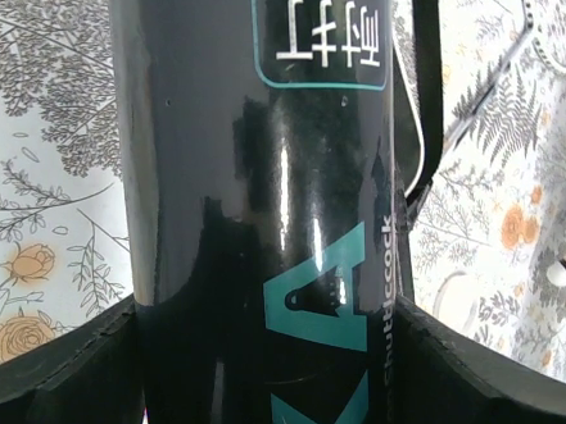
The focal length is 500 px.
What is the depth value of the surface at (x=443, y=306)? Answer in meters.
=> 0.461 meters.
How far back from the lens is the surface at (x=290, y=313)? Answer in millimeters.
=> 98 millimeters.
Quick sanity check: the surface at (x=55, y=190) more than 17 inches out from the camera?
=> No.
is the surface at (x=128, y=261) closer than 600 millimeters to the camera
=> Yes.
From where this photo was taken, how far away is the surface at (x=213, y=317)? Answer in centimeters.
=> 9.8 centimeters.
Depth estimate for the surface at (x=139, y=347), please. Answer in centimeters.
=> 11.5 centimeters.
